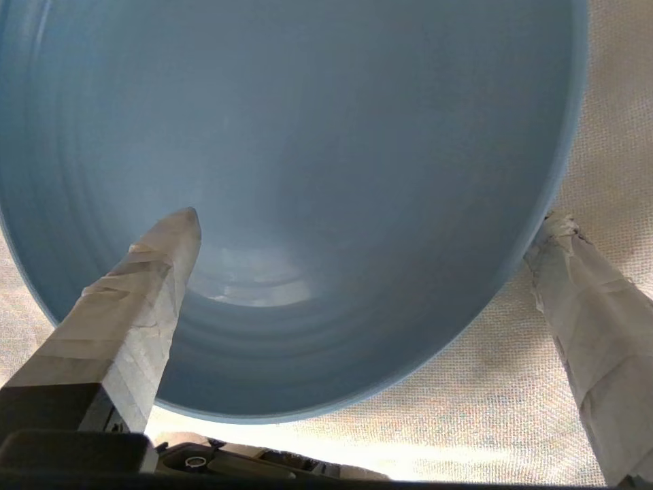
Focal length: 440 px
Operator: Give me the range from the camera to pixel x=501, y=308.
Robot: ~119 mm
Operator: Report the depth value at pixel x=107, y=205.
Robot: ~171 mm
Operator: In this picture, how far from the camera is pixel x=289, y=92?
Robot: ~145 mm
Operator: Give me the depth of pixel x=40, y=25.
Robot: ~167 mm
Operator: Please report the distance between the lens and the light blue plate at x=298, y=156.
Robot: ~145 mm
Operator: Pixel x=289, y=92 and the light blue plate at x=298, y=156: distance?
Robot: ~22 mm
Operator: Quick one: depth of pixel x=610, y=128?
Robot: ~105 mm
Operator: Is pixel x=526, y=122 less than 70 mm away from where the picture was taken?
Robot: no
